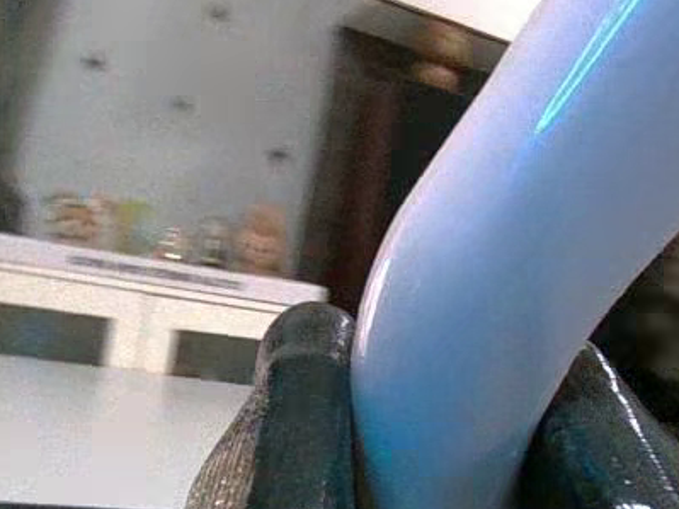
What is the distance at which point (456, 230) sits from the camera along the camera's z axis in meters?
0.064

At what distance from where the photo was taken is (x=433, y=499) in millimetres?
68

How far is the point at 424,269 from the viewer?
0.215ft

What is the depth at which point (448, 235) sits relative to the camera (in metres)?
0.064

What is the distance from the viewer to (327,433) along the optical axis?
62 millimetres

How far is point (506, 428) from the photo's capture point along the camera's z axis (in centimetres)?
6.7

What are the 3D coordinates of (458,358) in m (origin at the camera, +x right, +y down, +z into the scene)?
(0.012, 0.010, 0.066)

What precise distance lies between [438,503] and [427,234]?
27 mm

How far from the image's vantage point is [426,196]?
70 mm

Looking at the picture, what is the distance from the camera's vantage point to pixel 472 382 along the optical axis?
6.6 centimetres

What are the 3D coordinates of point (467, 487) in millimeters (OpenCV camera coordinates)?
(13, 24, 68)

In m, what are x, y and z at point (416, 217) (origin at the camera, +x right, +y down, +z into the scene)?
(0.008, -0.004, 0.068)

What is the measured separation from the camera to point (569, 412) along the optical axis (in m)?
0.067
